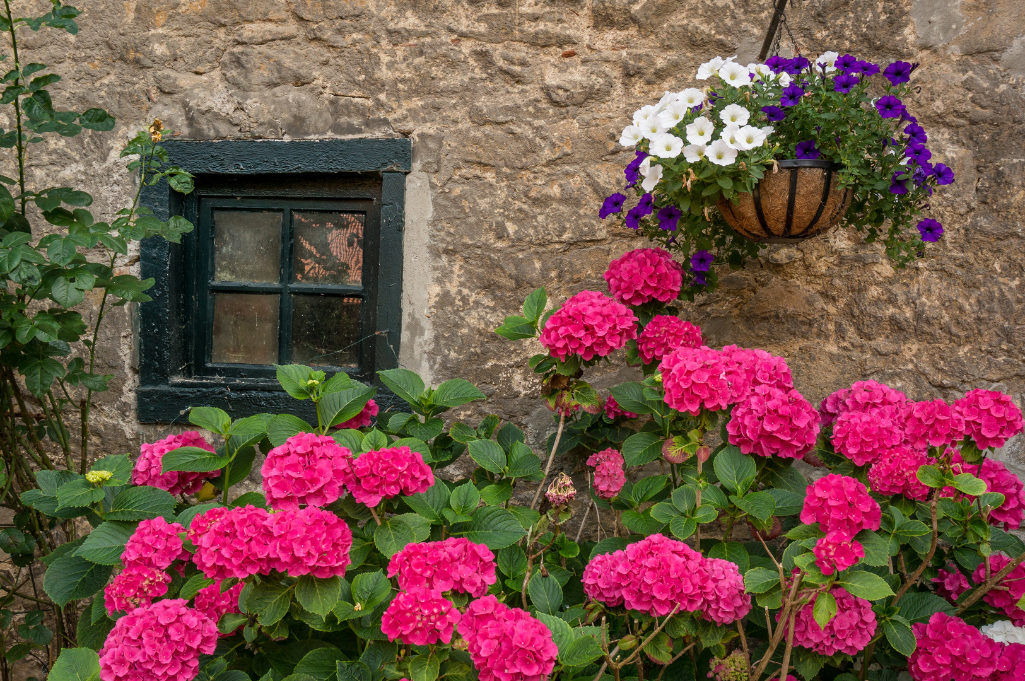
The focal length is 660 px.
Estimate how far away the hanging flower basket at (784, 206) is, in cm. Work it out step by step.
Opposite edges: (717, 201), (850, 201)
True size: about 34.1 cm
Size in the image = 850 - 717 = 133 px
Depth = focal length * true size / size in the image = 660 * 34.1 / 133 = 169.2 cm
